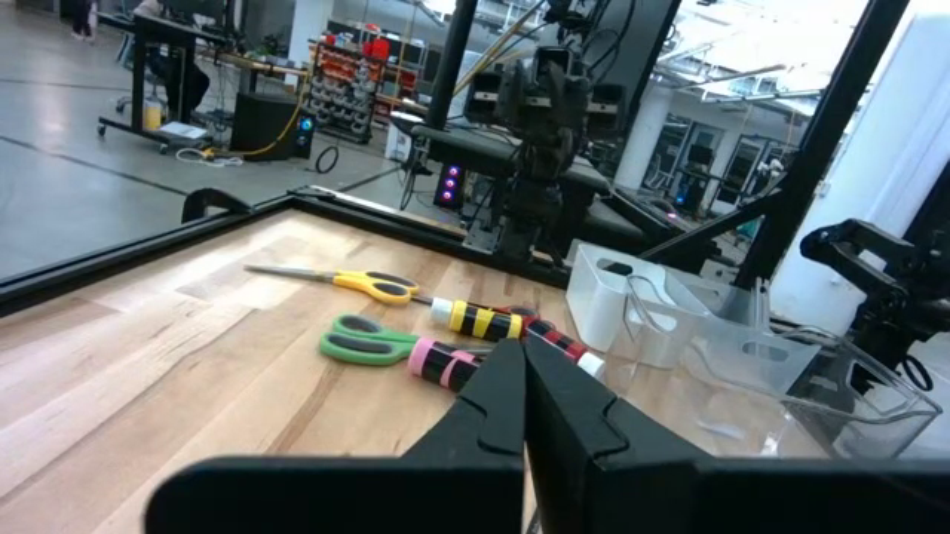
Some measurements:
- How far must I push the gripper forward so the fingertips line up with the green scissors, in cm?
= 28.3
- gripper to the green scissors: go left or go right?
= left
